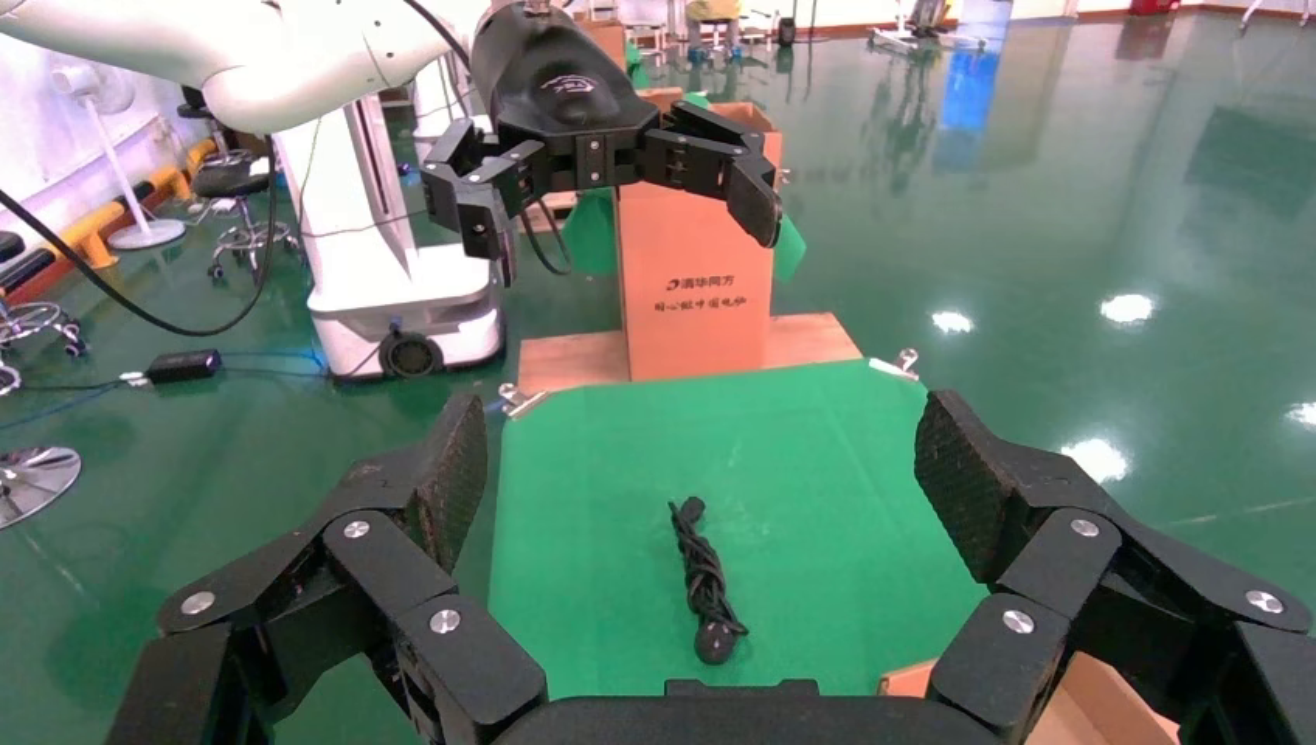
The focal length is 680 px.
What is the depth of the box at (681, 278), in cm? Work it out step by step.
Real size ≈ 38.8 cm
Opposite edges: (622, 283), (771, 272)
Apparent size = sqrt((771 - 622)^2 + (283 - 272)^2) = 149 px
Depth = focal length * real size / apparent size = 680 * 38.8 / 149 = 177.1 cm
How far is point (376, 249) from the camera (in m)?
2.05
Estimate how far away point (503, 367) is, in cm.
229.0
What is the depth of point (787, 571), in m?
0.69
